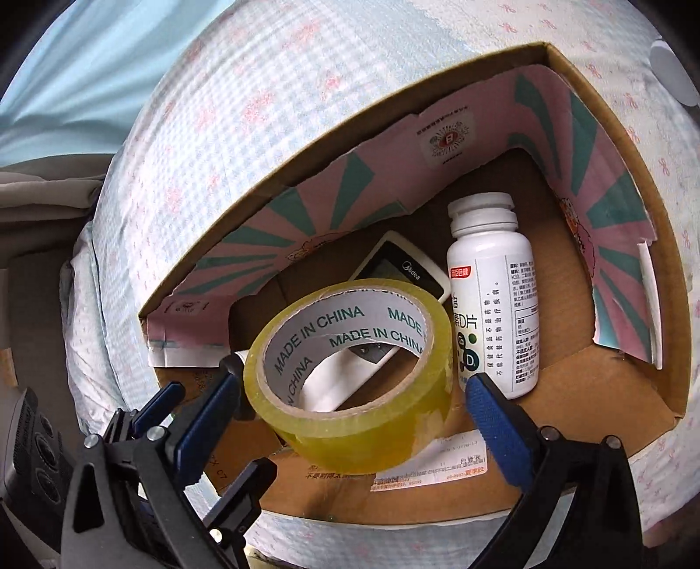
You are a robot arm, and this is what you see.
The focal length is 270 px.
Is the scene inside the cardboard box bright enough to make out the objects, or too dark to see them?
Bright enough
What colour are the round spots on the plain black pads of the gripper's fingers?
The gripper's finger pads are blue rather than black, and they show no round spots.
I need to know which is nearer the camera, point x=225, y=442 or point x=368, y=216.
point x=368, y=216
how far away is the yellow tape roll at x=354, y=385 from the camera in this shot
about 17.6 centimeters
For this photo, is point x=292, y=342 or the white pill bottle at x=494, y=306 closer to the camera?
the white pill bottle at x=494, y=306
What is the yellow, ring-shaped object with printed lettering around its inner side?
It is a roll of packing tape.
